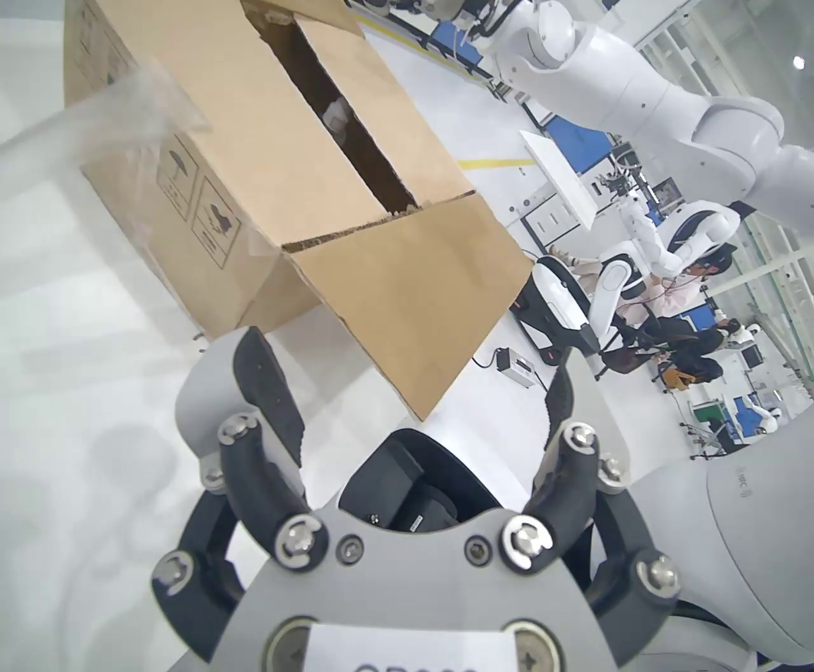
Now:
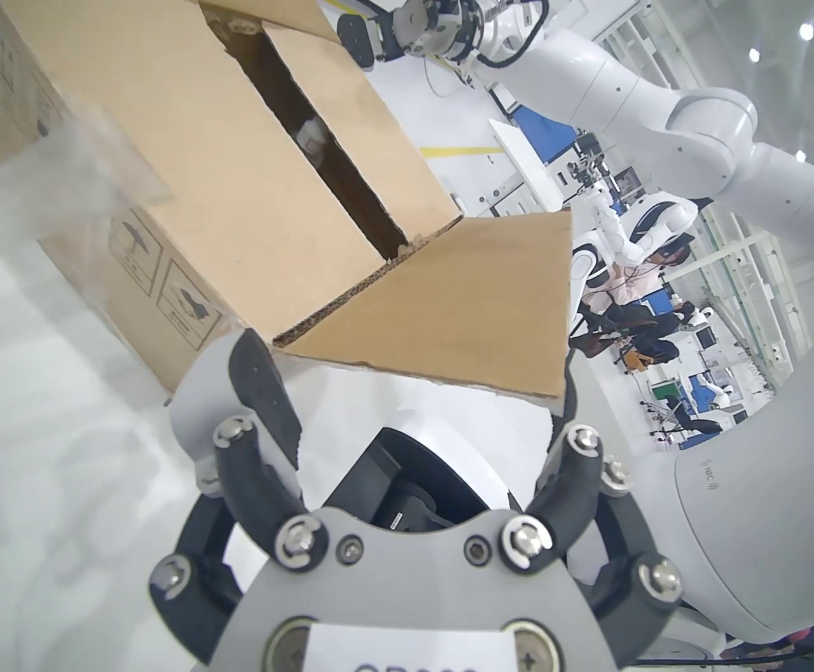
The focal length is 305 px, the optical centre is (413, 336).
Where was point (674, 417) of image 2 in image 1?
[717, 440]
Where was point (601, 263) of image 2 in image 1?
[637, 274]
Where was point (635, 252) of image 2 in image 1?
[673, 262]
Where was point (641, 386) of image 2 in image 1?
[681, 407]
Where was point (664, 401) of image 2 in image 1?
[706, 423]
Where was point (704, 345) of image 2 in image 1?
[751, 364]
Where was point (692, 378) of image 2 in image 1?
[737, 400]
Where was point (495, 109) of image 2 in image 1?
[528, 122]
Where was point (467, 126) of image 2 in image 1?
[499, 138]
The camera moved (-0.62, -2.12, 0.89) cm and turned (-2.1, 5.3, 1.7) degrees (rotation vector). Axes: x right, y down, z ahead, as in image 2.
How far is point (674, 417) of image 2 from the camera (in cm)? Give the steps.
Match in image 1: (717, 440)
Lens distortion: too large to triangulate
Estimated depth ≈ 448.1 cm
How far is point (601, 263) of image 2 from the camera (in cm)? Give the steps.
Match in image 1: (637, 274)
Lens distortion: small
Without the rotation = (637, 274) rotated by (2.1, -5.3, -1.7) degrees = (596, 260)
Disparity in x = 596 − 601 = -5 px, too small to triangulate
Estimated depth ≈ 181.4 cm
